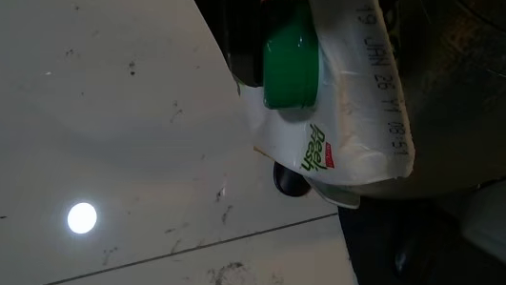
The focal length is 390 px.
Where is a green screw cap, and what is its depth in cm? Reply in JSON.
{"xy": [288, 68], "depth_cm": 8.4}
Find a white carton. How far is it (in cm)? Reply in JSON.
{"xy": [349, 105], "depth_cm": 8.5}
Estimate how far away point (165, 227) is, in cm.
58.4
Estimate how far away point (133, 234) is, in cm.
57.7
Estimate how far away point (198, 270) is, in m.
0.572
